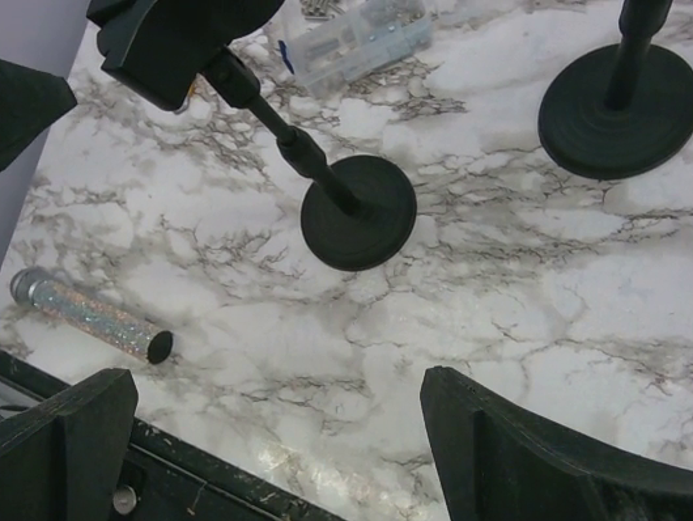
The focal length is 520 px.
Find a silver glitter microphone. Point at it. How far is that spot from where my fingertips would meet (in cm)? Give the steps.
Where the fingertips would meet: pixel (276, 382), depth ≈ 14.9 cm
Silver glitter microphone: pixel (85, 312), depth ≈ 56.0 cm
Ahead = object depth − fingertip depth = 56.0 − 14.9 = 41.1 cm
Right of the fingertips ≈ -22.6 cm
Down from the fingertips ≈ -2.2 cm
Total distance = √(ahead² + right² + down²) = √(41.1² + (-22.6)² + (-2.2)²) = 47.0 cm
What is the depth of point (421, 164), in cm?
46.7
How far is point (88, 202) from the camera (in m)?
0.641
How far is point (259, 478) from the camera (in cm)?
48.1
